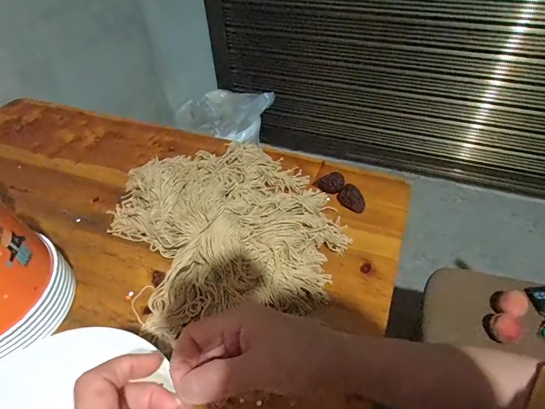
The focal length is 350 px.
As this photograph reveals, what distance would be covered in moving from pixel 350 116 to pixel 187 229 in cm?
123.8

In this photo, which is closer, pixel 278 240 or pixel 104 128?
pixel 278 240

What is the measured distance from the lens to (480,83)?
3.663ft

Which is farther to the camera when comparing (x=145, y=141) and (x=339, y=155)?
(x=339, y=155)

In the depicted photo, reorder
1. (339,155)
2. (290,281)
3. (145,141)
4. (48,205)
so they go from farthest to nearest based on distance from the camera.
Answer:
(339,155) > (145,141) > (48,205) > (290,281)

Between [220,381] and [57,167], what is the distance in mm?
547

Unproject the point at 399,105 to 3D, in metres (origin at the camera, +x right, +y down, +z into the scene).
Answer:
(0.489, -0.381, 1.333)

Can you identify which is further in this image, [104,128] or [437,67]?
[437,67]

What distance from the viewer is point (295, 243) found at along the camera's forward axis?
41.5cm

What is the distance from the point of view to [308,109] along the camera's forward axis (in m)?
1.611

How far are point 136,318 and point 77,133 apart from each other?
17.12 inches

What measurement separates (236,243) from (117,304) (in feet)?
0.545

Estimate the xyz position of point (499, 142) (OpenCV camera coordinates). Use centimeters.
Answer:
(83.8, -22.7, 127.5)

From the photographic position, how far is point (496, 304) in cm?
68.6

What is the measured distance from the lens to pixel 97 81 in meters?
0.966

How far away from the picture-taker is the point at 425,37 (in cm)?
112.8

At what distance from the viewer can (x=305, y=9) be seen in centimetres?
130.1

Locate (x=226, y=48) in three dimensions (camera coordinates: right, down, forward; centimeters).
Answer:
(-19.9, -67.7, 150.6)

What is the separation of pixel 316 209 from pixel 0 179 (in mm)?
537

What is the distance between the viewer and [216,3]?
4.570 ft

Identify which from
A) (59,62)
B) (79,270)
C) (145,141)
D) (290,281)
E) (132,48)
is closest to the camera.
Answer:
(290,281)

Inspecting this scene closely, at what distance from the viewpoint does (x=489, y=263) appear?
1.253m

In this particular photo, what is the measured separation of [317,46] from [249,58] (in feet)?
1.045
